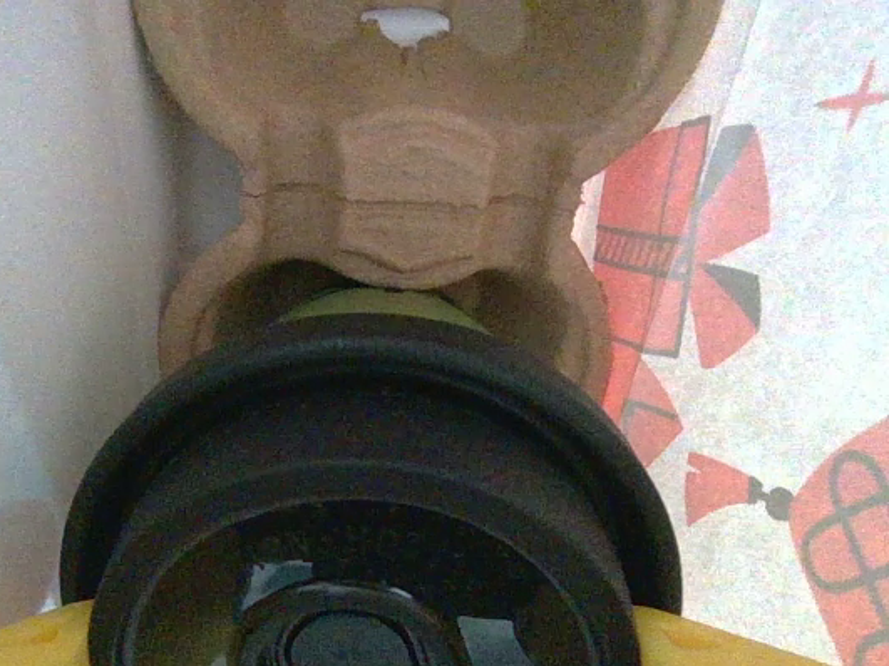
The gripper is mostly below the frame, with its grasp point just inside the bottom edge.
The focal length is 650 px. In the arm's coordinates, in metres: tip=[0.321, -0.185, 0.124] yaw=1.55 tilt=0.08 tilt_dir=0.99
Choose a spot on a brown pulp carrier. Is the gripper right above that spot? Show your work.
Brown pulp carrier: pixel (404, 151)
Going straight down, the gripper lands at: (361, 640)
Gap right in the picture ≈ 0.012 m
Gap up in the picture ≈ 0.055 m
Picture right, in the arm's axes = (cos(yaw), sin(yaw)) = (cos(1.55), sin(1.55)) = (0.021, 1.000)
Picture up, in the arm's axes = (-sin(yaw), cos(yaw)) = (-1.000, 0.021)
Move = gap right × picture right + gap up × picture up = 0.012 × (0.021, 1.000) + 0.055 × (-1.000, 0.021) = (-0.055, 0.013) m
Goal = tip + move = (0.321, -0.185) + (-0.055, 0.013) = (0.266, -0.172) m
Length of the move = √((-0.055)² + 0.013²) = 0.057 m
Lined up (within 0.02 m)? 0.057 ≥ 0.02, so no
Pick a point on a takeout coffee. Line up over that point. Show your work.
Takeout coffee: pixel (370, 604)
Going straight down, the gripper lands at: (361, 640)
Gap right in the picture ≈ 0.000 m
Gap up in the picture ≈ 0.019 m
Picture right, in the arm's axes = (cos(yaw), sin(yaw)) = (cos(1.55), sin(1.55)) = (0.021, 1.000)
Picture up, in the arm's axes = (-sin(yaw), cos(yaw)) = (-1.000, 0.021)
Move = gap right × picture right + gap up × picture up = 0.000 × (0.021, 1.000) + 0.019 × (-1.000, 0.021) = (-0.019, 0.000) m
Goal = tip + move = (0.321, -0.185) + (-0.019, 0.000) = (0.302, -0.185) m
Length of the move = √((-0.019)² + 0.000²) = 0.019 m
Lined up to begin with (within 0.02 m)? 0.019 < 0.02, so yes
